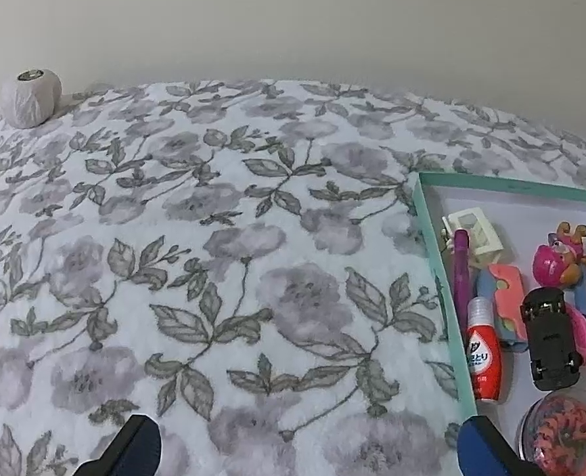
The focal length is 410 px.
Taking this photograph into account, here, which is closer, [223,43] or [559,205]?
[559,205]

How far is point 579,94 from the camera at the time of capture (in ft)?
1.613

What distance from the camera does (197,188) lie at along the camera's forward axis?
406mm

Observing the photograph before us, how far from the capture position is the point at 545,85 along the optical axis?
1.650ft

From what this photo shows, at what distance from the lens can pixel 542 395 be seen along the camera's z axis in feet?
0.770

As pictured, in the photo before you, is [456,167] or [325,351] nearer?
[325,351]

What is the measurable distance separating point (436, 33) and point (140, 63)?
47.4cm

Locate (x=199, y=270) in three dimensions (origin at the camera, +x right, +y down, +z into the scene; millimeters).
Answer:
(-77, 26, 328)

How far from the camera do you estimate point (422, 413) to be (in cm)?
23.7

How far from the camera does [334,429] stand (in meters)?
0.232

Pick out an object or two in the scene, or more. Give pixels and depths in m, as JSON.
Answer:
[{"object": "white yarn ball", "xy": [30, 99], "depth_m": 0.525}, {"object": "flowered bedspread", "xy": [177, 318], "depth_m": 0.296}, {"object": "tray", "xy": [439, 278], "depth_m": 0.298}]

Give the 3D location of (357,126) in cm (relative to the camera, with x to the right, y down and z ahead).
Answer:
(7.8, -13.9, 48.2)

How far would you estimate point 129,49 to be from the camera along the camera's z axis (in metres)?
0.607

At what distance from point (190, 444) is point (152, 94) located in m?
0.535

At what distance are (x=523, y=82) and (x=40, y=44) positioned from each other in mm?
842

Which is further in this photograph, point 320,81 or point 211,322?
point 320,81

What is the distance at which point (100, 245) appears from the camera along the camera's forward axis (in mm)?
356

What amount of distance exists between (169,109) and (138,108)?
0.187 feet
